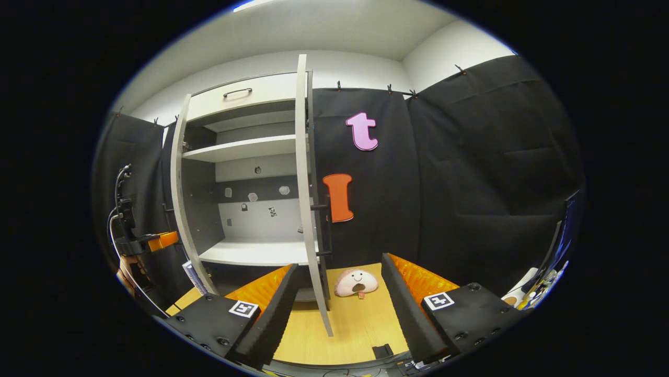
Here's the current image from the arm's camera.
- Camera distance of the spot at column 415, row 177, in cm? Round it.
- 101 centimeters
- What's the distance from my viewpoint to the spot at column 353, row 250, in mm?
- 1017 millimeters
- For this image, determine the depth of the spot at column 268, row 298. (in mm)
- 81 millimeters
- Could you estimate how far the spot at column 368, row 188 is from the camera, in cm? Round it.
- 99 centimeters
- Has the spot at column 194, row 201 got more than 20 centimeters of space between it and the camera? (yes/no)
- Yes
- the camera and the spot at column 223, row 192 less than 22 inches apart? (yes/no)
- No
